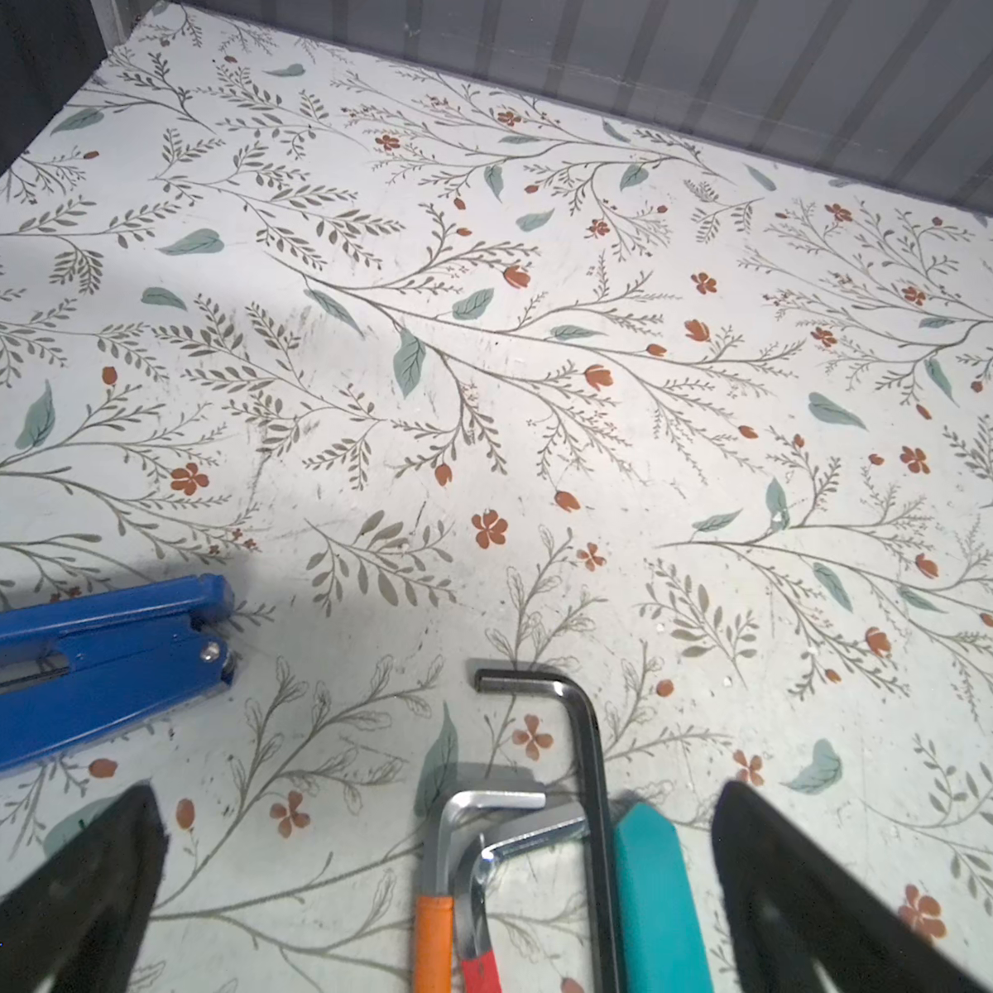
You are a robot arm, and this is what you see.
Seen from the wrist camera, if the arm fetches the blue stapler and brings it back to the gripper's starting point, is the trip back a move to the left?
no

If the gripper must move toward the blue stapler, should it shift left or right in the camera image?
left

